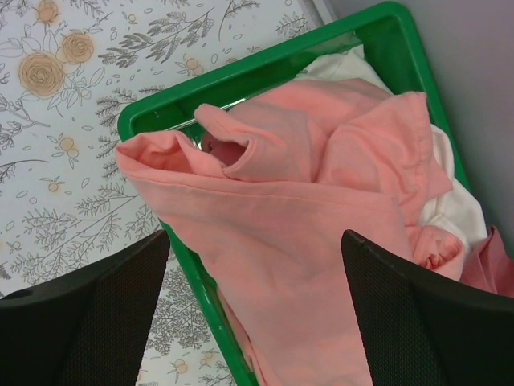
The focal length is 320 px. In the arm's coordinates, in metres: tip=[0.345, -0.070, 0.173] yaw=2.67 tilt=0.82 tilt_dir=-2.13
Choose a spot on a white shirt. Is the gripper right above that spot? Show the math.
White shirt: pixel (450, 200)
Where the gripper would land: (251, 229)
Error right in the picture ≈ 0.165 m
Error up in the picture ≈ 0.010 m
Picture right, in the arm's axes = (cos(yaw), sin(yaw)) = (cos(2.67), sin(2.67)) = (-0.891, 0.454)
Picture up, in the arm's axes = (-sin(yaw), cos(yaw)) = (-0.454, -0.891)
Move = error right × picture right + error up × picture up = 0.165 × (-0.891, 0.454) + 0.010 × (-0.454, -0.891) = (-0.152, 0.066) m
Goal = tip + move = (0.345, -0.070) + (-0.152, 0.066) = (0.193, -0.004) m
Distance to move = √((-0.152)² + 0.066²) = 0.166 m
Lined up (within 0.02 m)? 0.166 ≥ 0.02, so no
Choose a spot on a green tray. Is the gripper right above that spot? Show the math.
Green tray: pixel (265, 69)
Where the gripper would land: (251, 229)
Error right in the picture ≈ 0.017 m
Error up in the picture ≈ 0.114 m
Picture right, in the arm's axes = (cos(yaw), sin(yaw)) = (cos(2.67), sin(2.67)) = (-0.891, 0.454)
Picture up, in the arm's axes = (-sin(yaw), cos(yaw)) = (-0.454, -0.891)
Move = error right × picture right + error up × picture up = 0.017 × (-0.891, 0.454) + 0.114 × (-0.454, -0.891) = (-0.067, -0.094) m
Goal = tip + move = (0.345, -0.070) + (-0.067, -0.094) = (0.278, -0.164) m
Distance to move = √((-0.067)² + (-0.094)²) = 0.115 m
Lined up (within 0.02 m)? 0.115 ≥ 0.02, so no
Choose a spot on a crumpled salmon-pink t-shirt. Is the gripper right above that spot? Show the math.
Crumpled salmon-pink t-shirt: pixel (304, 217)
Where the gripper would land: (251, 229)
Error right in the picture ≈ 0.028 m
Error up in the picture ≈ 0.006 m
Picture right, in the arm's axes = (cos(yaw), sin(yaw)) = (cos(2.67), sin(2.67)) = (-0.891, 0.454)
Picture up, in the arm's axes = (-sin(yaw), cos(yaw)) = (-0.454, -0.891)
Move = error right × picture right + error up × picture up = 0.028 × (-0.891, 0.454) + 0.006 × (-0.454, -0.891) = (-0.028, 0.007) m
Goal = tip + move = (0.345, -0.070) + (-0.028, 0.007) = (0.317, -0.063) m
Distance to move = √((-0.028)² + 0.007²) = 0.029 m
Lined up (within 0.02 m)? 0.029 ≥ 0.02, so no
